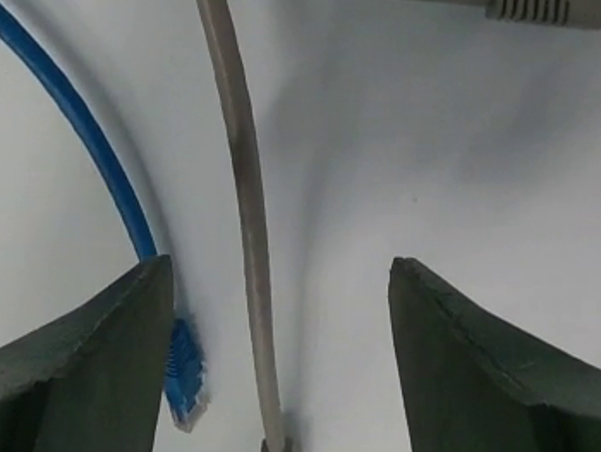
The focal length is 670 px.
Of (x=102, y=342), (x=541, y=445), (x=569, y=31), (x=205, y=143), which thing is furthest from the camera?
(x=205, y=143)

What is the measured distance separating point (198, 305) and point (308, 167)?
0.239ft

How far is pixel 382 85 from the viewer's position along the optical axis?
0.608 feet

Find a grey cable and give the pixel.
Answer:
(239, 169)

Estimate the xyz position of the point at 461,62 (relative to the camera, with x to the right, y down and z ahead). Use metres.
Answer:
(0.043, -0.044, 0.178)

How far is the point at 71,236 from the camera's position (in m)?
0.237

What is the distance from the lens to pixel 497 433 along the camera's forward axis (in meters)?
0.082

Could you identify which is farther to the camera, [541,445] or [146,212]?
[146,212]

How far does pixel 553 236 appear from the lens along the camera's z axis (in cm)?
20.6

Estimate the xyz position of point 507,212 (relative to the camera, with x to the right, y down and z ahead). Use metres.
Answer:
(0.062, -0.005, 0.203)

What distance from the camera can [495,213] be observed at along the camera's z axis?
0.204 m

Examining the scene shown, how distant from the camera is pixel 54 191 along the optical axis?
0.227 metres

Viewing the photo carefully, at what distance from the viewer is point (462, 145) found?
19.2cm

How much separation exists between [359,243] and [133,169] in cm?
7.6

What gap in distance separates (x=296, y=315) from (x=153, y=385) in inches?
4.49

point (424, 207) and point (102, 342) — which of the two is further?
point (424, 207)

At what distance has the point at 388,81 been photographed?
18.4 cm

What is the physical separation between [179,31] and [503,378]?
0.452ft
